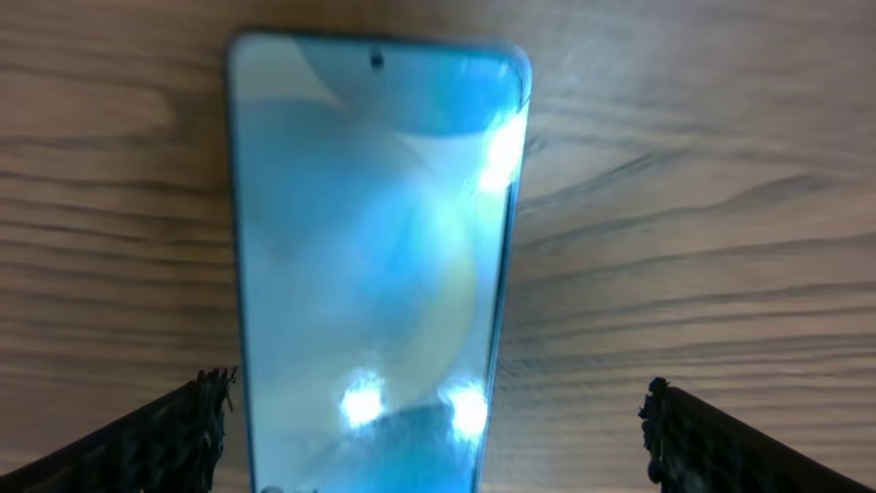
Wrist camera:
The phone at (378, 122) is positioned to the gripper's left.
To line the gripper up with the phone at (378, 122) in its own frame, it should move 1.5 cm left and 5.1 cm up.
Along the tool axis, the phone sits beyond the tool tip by 4.4 cm.
